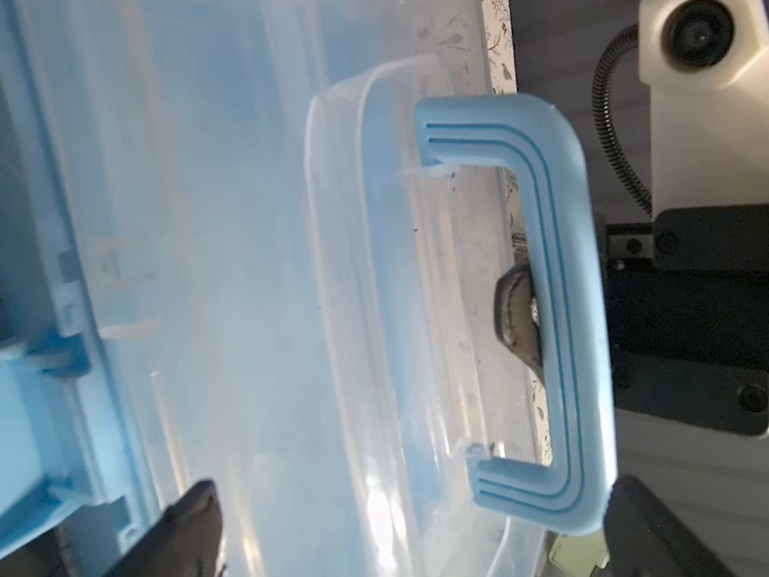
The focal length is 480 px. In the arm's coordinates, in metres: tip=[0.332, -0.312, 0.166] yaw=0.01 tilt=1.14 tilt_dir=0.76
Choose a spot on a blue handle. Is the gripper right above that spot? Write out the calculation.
Blue handle: pixel (510, 131)
Spot straight below the gripper: (50, 434)
Gap right in the image ≈ 0.026 m
Gap up in the image ≈ 0.079 m
Image right, in the arm's axes = (cos(yaw), sin(yaw)) = (cos(0.01), sin(0.01)) = (1.000, 0.010)
Image up, in the arm's axes = (-sin(yaw), cos(yaw)) = (-0.010, 1.000)
Move = gap right × image right + gap up × image up = 0.026 × (1.000, 0.010) + 0.079 × (-0.010, 1.000) = (0.025, 0.079) m
New position = tip + move = (0.332, -0.312) + (0.025, 0.079) = (0.357, -0.233) m
Length of the move = √(0.025² + 0.079²) = 0.083 m
Lined up (within 0.02 m)? 0.083 ≥ 0.02, so no
